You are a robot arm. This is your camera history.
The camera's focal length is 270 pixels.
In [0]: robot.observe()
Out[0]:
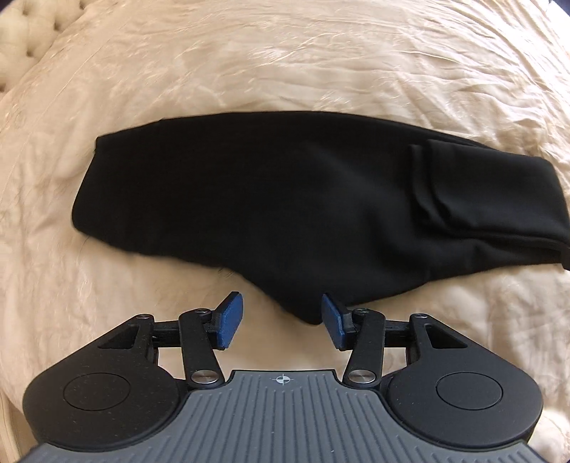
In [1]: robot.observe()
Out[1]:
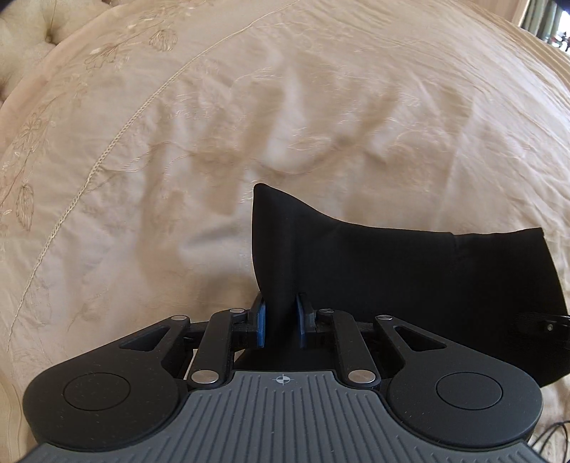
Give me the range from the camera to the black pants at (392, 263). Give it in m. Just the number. 0.183
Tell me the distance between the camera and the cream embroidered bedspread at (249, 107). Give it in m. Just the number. 0.271
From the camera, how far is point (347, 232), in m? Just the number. 0.186
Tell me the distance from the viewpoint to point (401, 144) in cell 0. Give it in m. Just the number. 0.233
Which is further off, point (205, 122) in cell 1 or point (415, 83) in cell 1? point (415, 83) in cell 1
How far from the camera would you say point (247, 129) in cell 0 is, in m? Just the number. 0.258
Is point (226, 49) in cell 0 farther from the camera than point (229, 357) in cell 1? yes
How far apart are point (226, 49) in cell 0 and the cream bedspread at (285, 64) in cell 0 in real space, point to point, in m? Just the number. 0.116
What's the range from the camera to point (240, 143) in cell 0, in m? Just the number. 0.254
